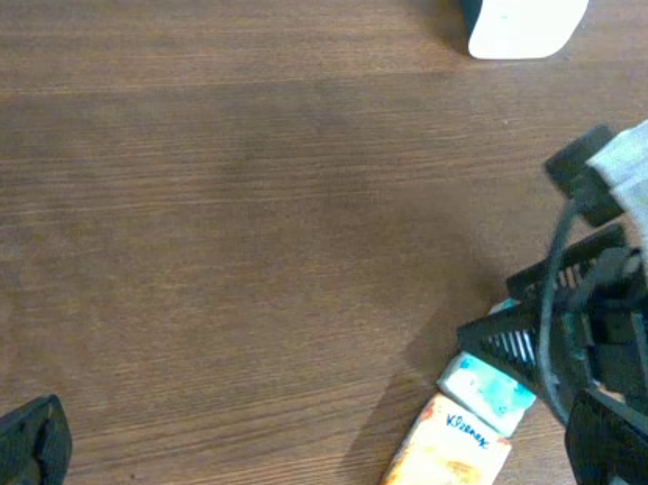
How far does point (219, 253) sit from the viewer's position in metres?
0.358

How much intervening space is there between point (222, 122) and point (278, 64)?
0.072 m

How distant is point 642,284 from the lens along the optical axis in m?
0.236

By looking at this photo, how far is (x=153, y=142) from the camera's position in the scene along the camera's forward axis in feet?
1.250

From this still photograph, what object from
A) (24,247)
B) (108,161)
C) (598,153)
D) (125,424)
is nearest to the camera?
(598,153)

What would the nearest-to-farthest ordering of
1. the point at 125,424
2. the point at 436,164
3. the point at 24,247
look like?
the point at 125,424
the point at 24,247
the point at 436,164

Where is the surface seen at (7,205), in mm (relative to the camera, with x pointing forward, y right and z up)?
(352, -222, 26)

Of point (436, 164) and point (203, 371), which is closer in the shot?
point (203, 371)

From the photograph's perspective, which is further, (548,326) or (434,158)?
(434,158)

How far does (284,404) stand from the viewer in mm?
328

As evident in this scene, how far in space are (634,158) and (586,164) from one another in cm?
1.9

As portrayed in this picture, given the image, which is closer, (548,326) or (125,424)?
(548,326)

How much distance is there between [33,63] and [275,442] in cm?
33.9

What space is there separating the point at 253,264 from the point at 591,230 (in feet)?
0.870

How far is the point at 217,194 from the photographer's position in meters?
0.373

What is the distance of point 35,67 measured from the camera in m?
0.392

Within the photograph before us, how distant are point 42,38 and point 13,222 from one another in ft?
0.522

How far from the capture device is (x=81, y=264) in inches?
13.54

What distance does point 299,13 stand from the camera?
1.439ft

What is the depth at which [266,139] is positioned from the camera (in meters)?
0.393

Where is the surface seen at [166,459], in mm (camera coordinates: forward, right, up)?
(309, -97, -133)

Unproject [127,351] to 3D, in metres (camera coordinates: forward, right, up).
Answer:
(0.328, -0.128, -0.071)

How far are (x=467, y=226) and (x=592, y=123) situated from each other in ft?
0.528
